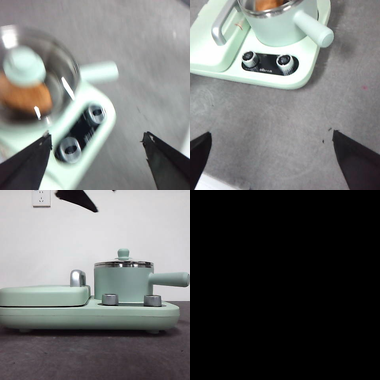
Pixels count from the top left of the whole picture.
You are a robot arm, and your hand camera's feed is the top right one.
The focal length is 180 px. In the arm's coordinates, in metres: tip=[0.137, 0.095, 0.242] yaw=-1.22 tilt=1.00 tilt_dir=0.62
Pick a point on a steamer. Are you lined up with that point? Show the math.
Steamer: at (280, 27)
Spot straight below the gripper: (321, 180)
Offset right in the picture ≈ -0.023 m
Offset up in the picture ≈ 0.257 m
Picture right, in the arm's axes = (cos(yaw), sin(yaw)) = (cos(-1.22), sin(-1.22)) = (0.344, -0.939)
Picture up, in the arm's axes = (-sin(yaw), cos(yaw)) = (0.939, 0.344)
Move = offset right × picture right + offset up × picture up = -0.023 × (0.344, -0.939) + 0.257 × (0.939, 0.344) = (0.233, 0.110) m
Target = tip + move = (0.137, 0.095) + (0.233, 0.110) = (0.370, 0.205) m
Distance to move = √(0.233² + 0.110²) = 0.258 m
Lined up (within 0.02 m)? 0.258 ≥ 0.02, so no
